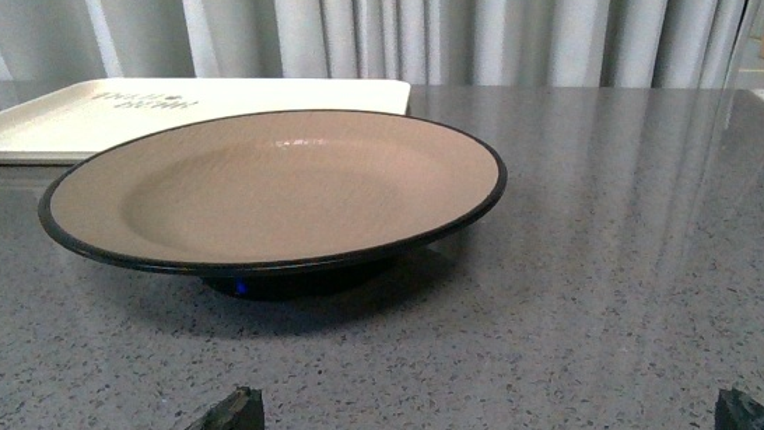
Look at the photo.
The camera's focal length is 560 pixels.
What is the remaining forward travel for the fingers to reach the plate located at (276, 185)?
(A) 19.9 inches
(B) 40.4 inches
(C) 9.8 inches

C

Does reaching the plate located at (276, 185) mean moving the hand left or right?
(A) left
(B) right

A

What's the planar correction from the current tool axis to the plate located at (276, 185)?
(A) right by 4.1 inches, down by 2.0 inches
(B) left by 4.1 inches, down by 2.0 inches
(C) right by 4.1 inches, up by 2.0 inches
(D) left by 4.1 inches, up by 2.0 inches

B

